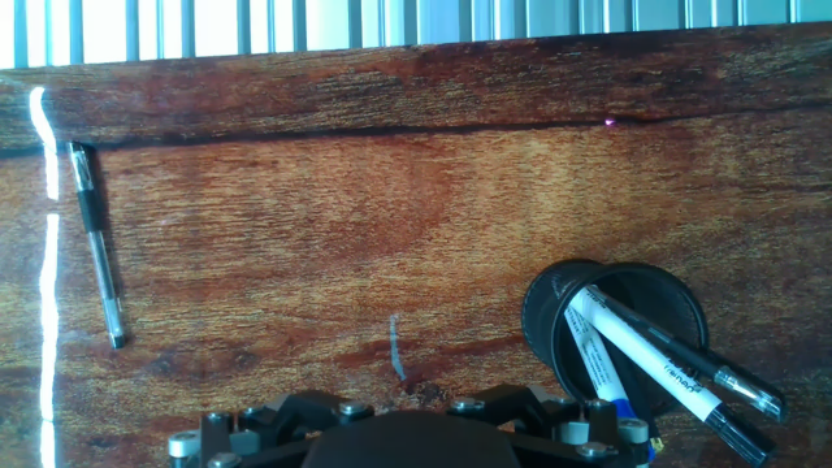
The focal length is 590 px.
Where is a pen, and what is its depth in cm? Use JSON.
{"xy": [87, 194], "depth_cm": 41.5}
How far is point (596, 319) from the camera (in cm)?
35.9
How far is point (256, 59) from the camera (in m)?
0.423
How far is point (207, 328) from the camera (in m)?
0.423
